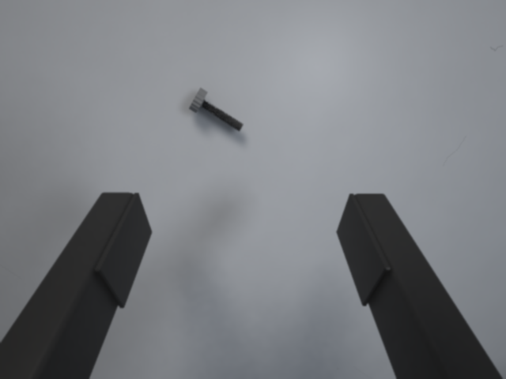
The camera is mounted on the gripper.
Which one's closer to my fingers, the bolt or the spot at pixel (349, 314)?
A: the spot at pixel (349, 314)
B: the bolt
Answer: B
How far does the arm still need to advance before the fingertips are even with the spot at pixel (5, 291)?
Answer: 0.5 inches.
Must the end effector translate rightward to align with the spot at pixel (5, 291)?
A: No
B: Yes
Answer: A
